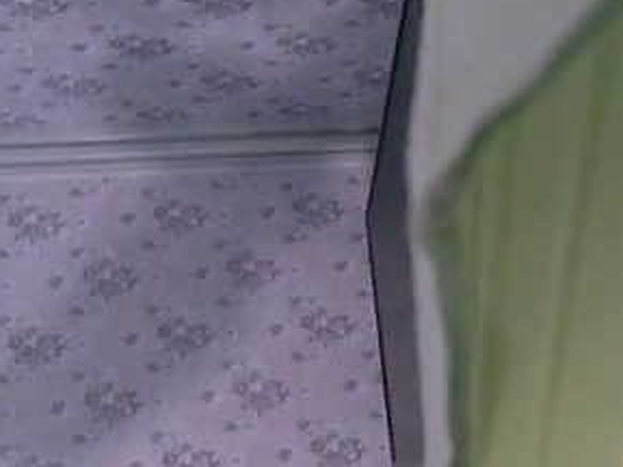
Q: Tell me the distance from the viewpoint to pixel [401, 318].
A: 47.7 centimeters
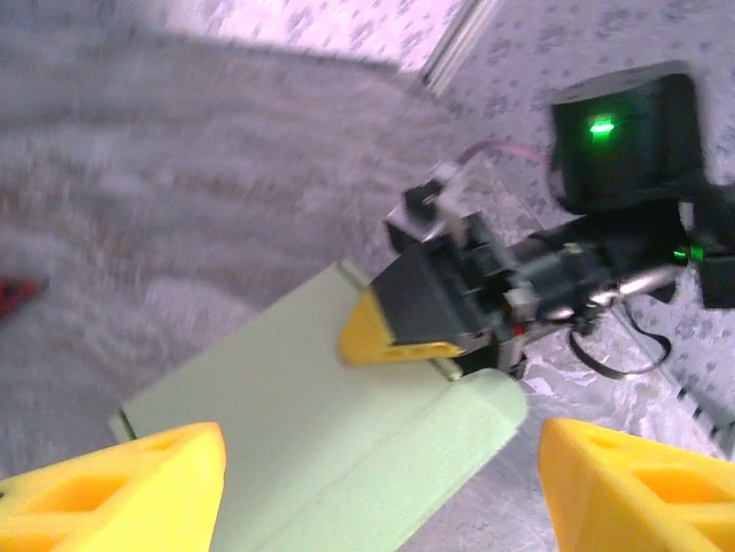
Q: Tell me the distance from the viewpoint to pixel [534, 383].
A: 45.5 centimeters
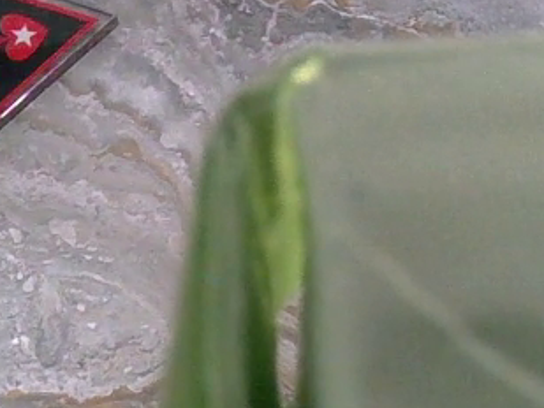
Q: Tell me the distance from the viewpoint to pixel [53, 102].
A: 23.6 centimeters
